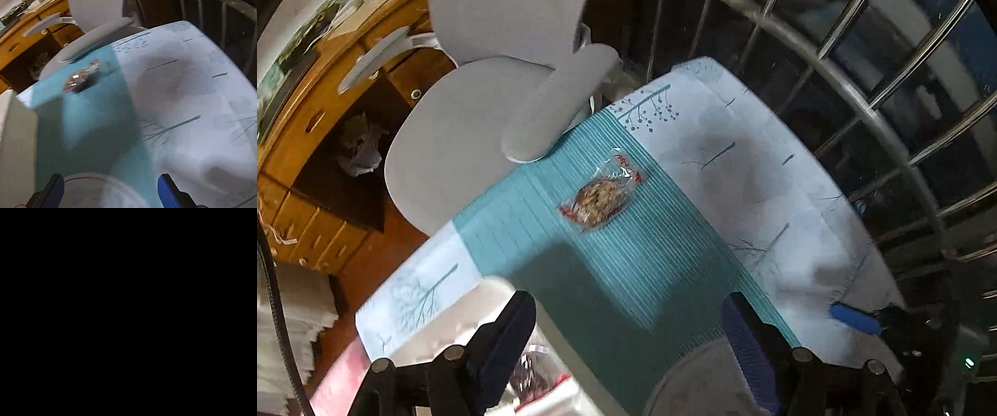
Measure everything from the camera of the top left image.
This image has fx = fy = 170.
Depth estimate for the wooden desk at (24, 29), please.
A. 37 cm
B. 75 cm
Answer:
B.
How far into the scene is the surface at (61, 119), counting from the camera?
A. 28 cm
B. 60 cm
C. 126 cm
D. 13 cm
Answer:
A.
Looking at this photo, what's the depth of the surface at (132, 69)?
A. 17 cm
B. 30 cm
Answer:
B.
What distance separates the surface at (161, 31) from the camera?
A. 65 cm
B. 35 cm
C. 120 cm
D. 222 cm
Answer:
B.
How far off is the surface at (63, 144) from whoever took this picture?
A. 25 cm
B. 42 cm
Answer:
A.
Report the point-to-point distance between the surface at (233, 112) and the wooden desk at (24, 29).
A. 30 cm
B. 56 cm
C. 104 cm
Answer:
C.
what depth is the surface at (81, 35) at
A. 94 cm
B. 14 cm
C. 50 cm
D. 27 cm
Answer:
A.
